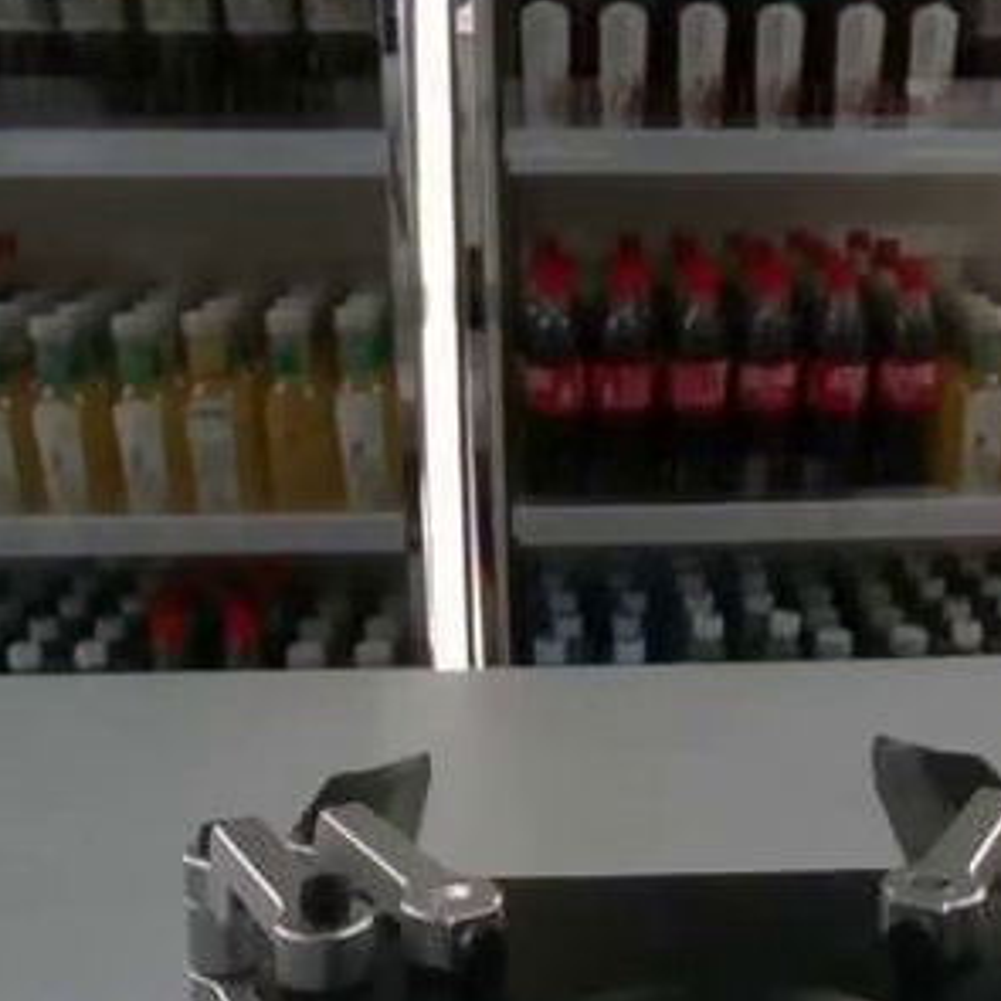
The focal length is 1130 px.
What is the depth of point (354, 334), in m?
1.08
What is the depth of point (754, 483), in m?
1.14
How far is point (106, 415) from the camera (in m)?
1.10
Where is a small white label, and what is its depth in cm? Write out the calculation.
Pixel: (704, 25)
Endpoints: (704, 5), (704, 127)
Apparent size = 127 - 5 = 122 px
True size ≈ 10.8 cm
Depth = focal length * true size / apparent size = 1130 * 10.8 / 122 = 100.0 cm
